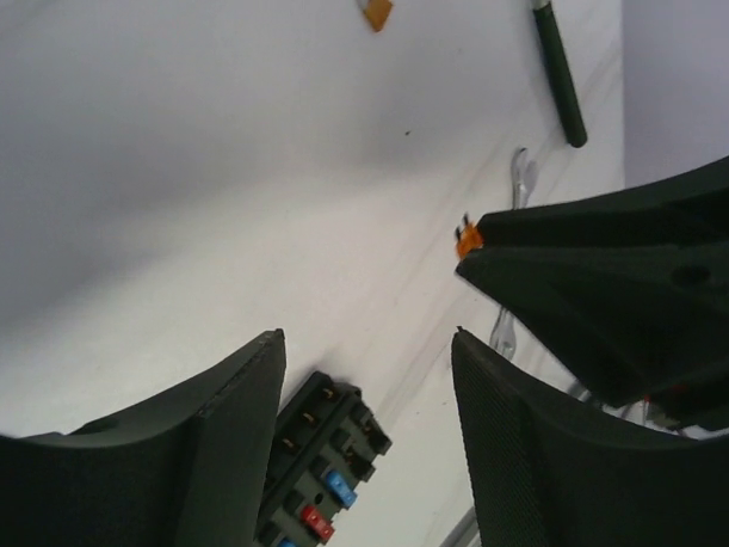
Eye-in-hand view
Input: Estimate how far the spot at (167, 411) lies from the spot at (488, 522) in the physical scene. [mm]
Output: 72 millimetres
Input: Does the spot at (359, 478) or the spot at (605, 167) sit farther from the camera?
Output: The spot at (605, 167)
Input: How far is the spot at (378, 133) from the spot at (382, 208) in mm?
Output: 41 millimetres
